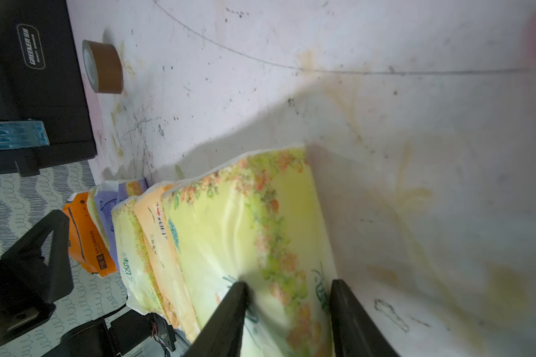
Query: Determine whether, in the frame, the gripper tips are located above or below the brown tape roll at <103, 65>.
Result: Below
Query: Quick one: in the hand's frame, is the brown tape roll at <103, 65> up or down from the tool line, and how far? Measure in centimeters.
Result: Up by 9.1cm
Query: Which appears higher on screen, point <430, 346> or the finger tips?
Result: The finger tips
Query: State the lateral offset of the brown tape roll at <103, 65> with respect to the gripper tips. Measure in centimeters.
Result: Left by 22.2cm
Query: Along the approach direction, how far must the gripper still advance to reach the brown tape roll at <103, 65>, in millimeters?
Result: 207mm
